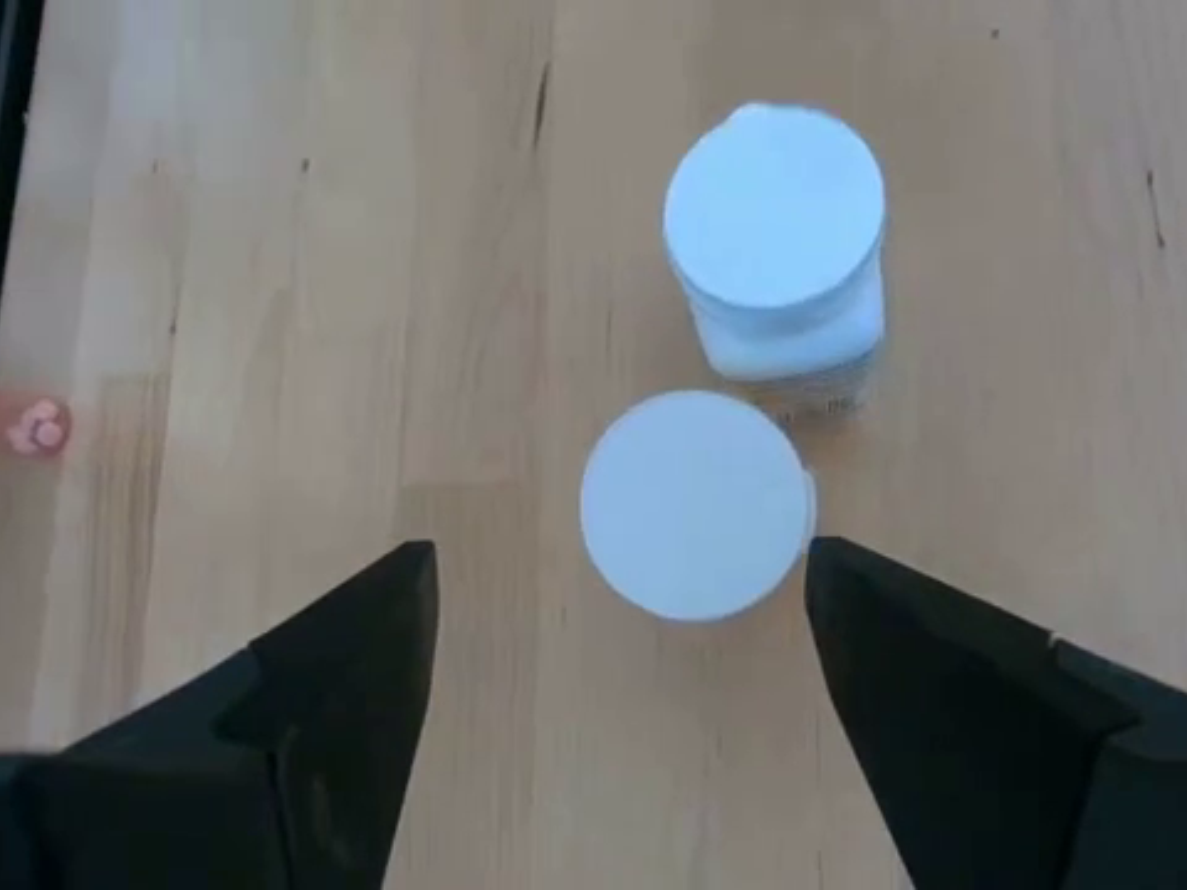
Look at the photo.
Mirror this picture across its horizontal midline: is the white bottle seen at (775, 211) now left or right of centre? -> right
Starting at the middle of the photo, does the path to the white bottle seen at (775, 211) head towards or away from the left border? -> away from
